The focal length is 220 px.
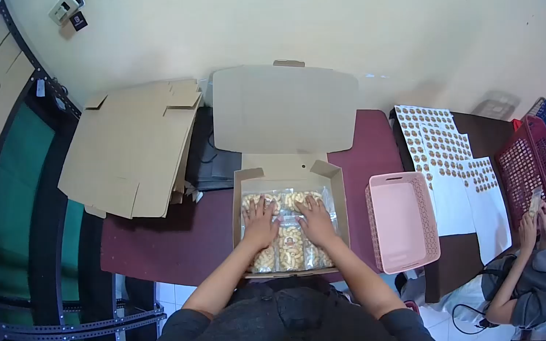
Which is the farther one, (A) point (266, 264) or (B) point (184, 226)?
(B) point (184, 226)

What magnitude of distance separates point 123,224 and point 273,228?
1.887 ft

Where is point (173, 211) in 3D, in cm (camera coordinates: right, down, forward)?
(-34.6, 14.3, 71.4)

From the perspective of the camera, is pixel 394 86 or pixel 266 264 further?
pixel 394 86

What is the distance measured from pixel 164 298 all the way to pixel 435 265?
1527 mm

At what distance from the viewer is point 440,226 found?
2.009ft

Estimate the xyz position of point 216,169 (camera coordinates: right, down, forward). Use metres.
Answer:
(-0.190, -0.004, 0.737)

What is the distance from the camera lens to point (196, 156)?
2.527ft

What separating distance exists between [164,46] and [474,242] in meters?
1.404

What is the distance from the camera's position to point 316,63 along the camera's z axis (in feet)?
2.228

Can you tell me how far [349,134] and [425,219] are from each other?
423 mm

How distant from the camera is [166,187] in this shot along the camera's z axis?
49.8 centimetres

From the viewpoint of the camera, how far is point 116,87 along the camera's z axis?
0.649 m

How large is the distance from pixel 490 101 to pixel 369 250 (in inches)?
44.61

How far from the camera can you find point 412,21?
590 millimetres

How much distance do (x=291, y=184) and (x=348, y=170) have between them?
22.2 cm

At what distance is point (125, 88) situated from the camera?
65.1 centimetres

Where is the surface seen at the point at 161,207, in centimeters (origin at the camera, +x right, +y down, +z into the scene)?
(-26.4, 8.9, 47.7)

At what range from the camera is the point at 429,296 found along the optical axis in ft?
1.854

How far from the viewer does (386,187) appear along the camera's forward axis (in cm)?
66.7
